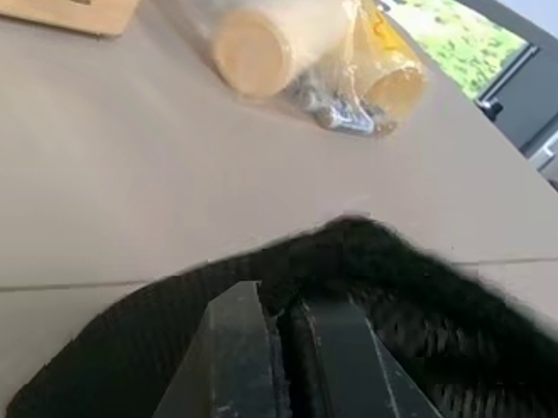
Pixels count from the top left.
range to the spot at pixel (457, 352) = 4.7 in
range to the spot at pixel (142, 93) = 13.6 in
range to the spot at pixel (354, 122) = 18.3 in
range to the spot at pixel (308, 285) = 3.7 in
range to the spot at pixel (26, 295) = 8.2 in
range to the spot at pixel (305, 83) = 17.5 in
